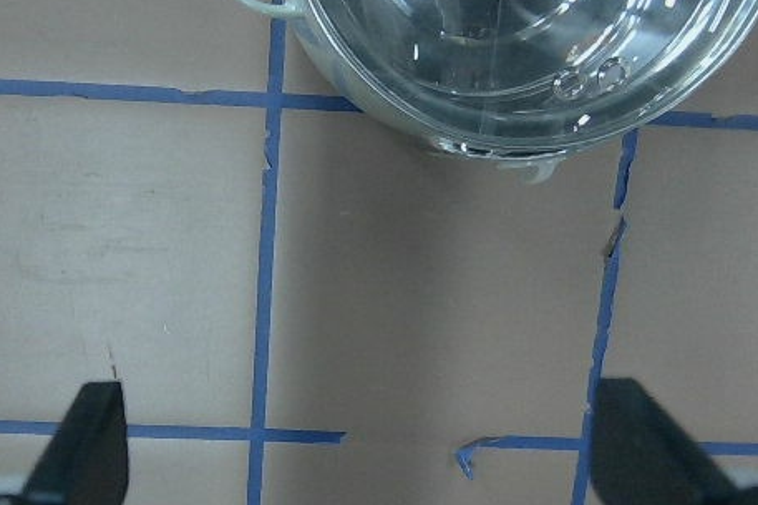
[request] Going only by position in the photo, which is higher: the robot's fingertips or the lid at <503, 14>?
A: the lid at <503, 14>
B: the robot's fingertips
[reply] A
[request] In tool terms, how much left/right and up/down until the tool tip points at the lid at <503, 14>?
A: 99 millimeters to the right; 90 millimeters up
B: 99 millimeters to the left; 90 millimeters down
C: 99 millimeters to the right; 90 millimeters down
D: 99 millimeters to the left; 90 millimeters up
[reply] A
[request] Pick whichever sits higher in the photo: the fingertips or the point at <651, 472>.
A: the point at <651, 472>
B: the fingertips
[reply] B
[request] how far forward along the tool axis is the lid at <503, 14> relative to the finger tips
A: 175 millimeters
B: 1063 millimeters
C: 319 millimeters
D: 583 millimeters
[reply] C
